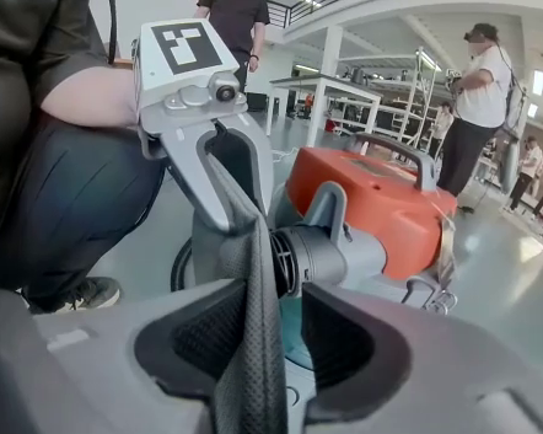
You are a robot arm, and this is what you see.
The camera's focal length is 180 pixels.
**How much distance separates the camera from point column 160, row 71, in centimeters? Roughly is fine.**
11 cm

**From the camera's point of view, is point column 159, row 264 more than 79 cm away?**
no

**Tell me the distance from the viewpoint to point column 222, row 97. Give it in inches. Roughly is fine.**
6 in

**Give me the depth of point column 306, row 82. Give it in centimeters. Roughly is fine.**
128 cm

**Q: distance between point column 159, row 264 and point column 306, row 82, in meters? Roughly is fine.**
1.60 m

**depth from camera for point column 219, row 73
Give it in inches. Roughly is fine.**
5 in

